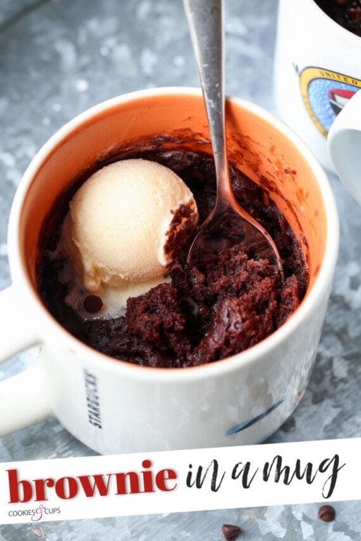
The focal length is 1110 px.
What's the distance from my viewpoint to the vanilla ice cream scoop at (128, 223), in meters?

Somewhere near 0.329 m.

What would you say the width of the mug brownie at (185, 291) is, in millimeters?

The mug brownie at (185, 291): about 77 mm.

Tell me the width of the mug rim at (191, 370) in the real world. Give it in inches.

3.4 in, roughly.

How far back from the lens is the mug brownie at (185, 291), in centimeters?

It's about 33.1 cm away.

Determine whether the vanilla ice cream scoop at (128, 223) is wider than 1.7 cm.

Yes

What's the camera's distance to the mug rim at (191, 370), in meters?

The mug rim at (191, 370) sits about 0.283 m away.

